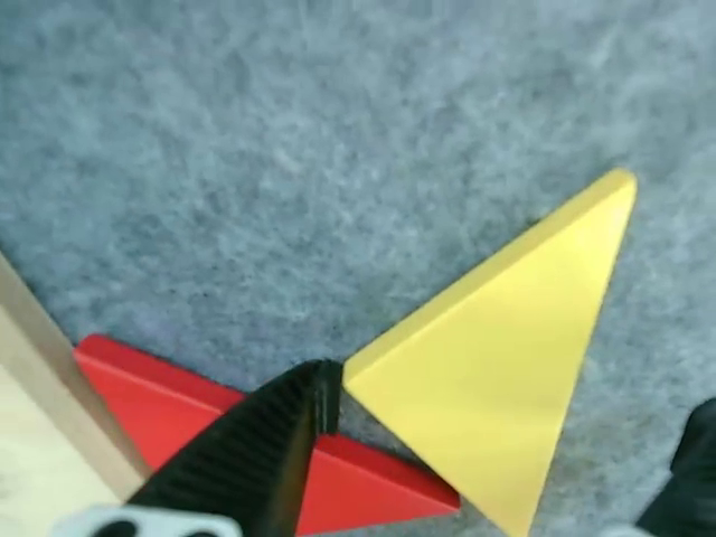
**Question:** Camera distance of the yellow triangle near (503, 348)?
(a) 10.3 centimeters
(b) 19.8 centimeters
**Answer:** (a)

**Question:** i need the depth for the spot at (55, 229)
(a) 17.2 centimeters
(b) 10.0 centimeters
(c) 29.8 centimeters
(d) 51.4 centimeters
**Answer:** (b)

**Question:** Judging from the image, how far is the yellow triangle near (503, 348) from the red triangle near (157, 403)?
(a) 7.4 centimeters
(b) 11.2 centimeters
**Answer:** (a)

